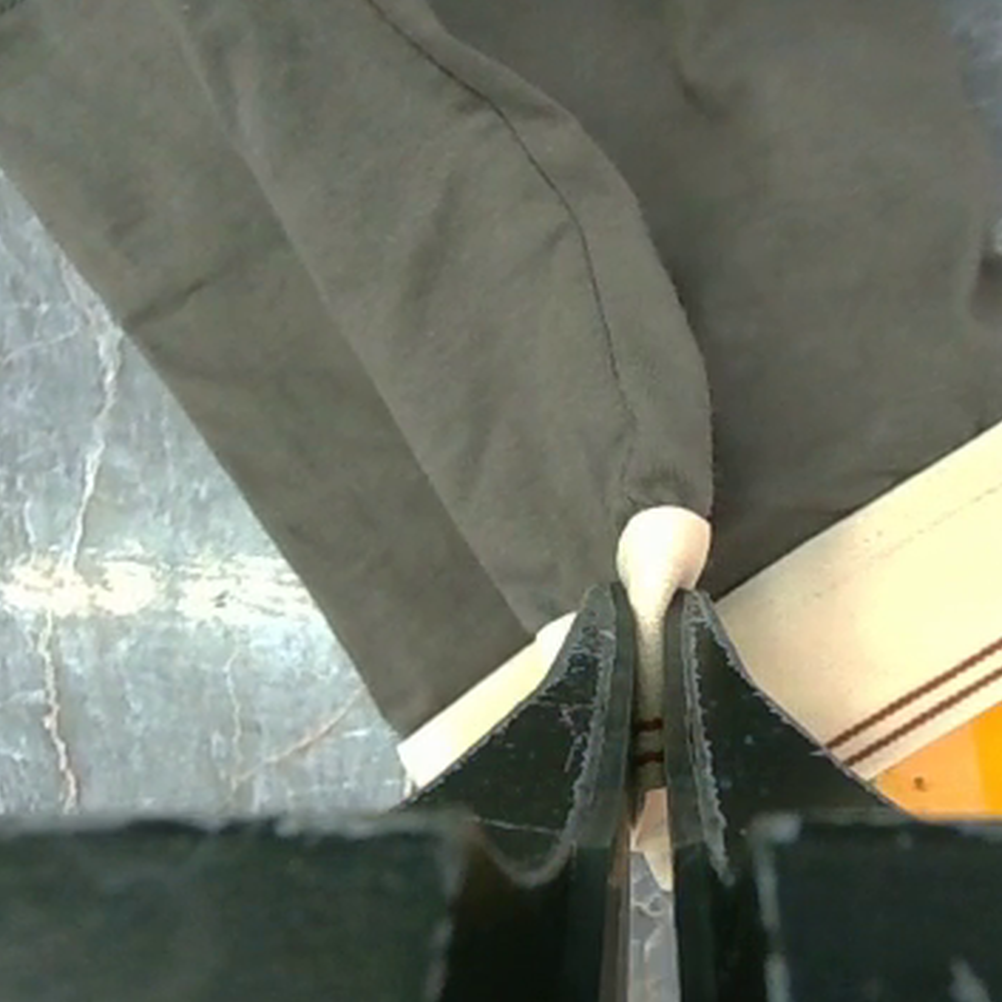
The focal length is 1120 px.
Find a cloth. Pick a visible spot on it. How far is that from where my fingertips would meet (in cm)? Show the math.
Where the fingertips would meet: at (653, 632), depth ≈ 14.9 cm
Cloth: at (512, 154), depth ≈ 17.3 cm
Forward = object depth - fingertip depth = 17.3 - 14.9 = 2.4 cm
Right of the fingertips ≈ -2.2 cm
Down from the fingertips ≈ -7.1 cm
Distance = √(forward² + right² + down²) = √(2.4² + (-2.2)² + (-7.1)²) = 7.8 cm
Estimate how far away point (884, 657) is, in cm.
18.4
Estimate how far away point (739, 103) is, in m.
0.200
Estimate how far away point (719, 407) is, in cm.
19.7
